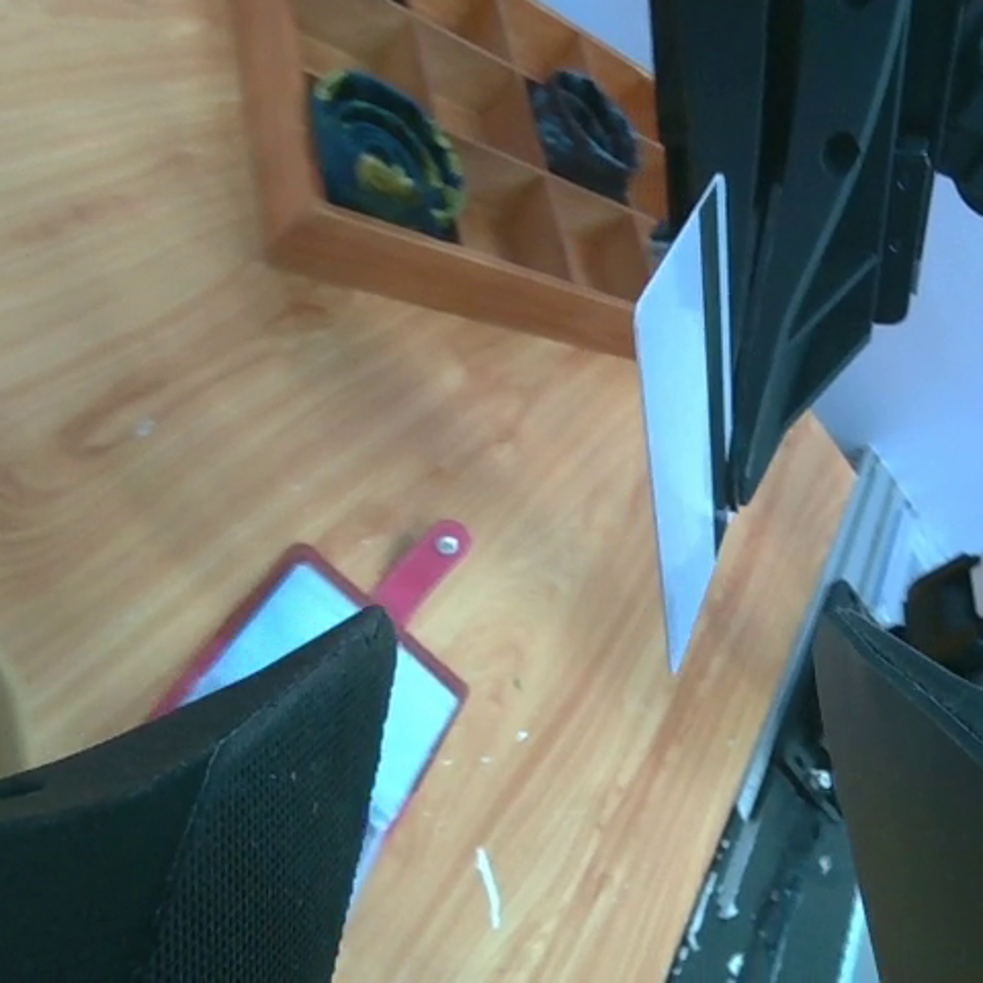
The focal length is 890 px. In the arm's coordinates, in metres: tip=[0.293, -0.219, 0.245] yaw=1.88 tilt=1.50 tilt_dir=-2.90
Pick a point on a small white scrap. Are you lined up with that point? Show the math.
Small white scrap: pixel (486, 871)
Where the gripper would land, going straight down: (132, 843)
Offset right in the image ≈ 0.148 m
Offset up in the image ≈ 0.015 m (as if seen from straight overhead; perspective puts the point's pixel below the landing spot)
Image right, in the arm's axes = (cos(yaw), sin(yaw)) = (cos(1.88), sin(1.88)) = (-0.304, 0.953)
Image up, in the arm's axes = (-sin(yaw), cos(yaw)) = (-0.953, -0.304)
Move = offset right × image right + offset up × image up = 0.148 × (-0.304, 0.953) + 0.015 × (-0.953, -0.304) = (-0.059, 0.136) m
Goal = tip + move = (0.293, -0.219) + (-0.059, 0.136) = (0.234, -0.083) m
Distance to move = √((-0.059)² + 0.136²) = 0.148 m
Lined up (within 0.02 m)? 0.148 ≥ 0.02, so no
